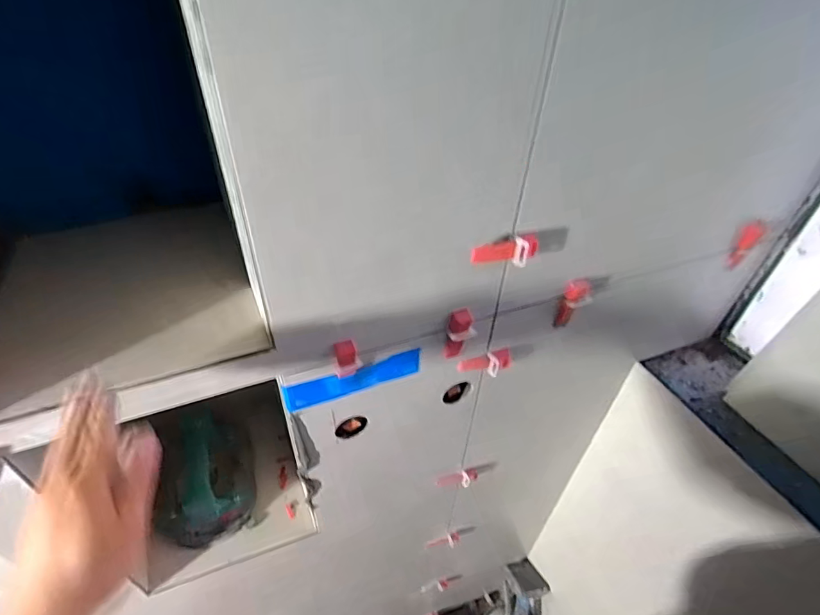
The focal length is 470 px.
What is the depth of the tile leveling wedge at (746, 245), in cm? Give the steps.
Edge pixels: (766, 223), (727, 264)
Actual size ≈ 8.0 cm
Apparent size = √((766 - 727)² + (264 - 223)²) = 57 px
Depth = focal length · actual size / apparent size = 470 · 8.0 / 57 = 66.0 cm
